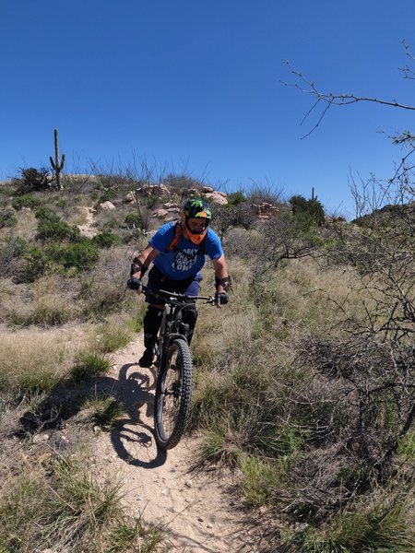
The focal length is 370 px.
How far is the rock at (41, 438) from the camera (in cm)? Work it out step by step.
Opposite edges: (32, 440), (49, 436)
True size ≈ 14.5 cm
Size in the image = √((49 - 32)² + (440 - 436)²) = 17 px
Depth = focal length · true size / size in the image = 370 · 14.5 / 17 = 315.6 cm
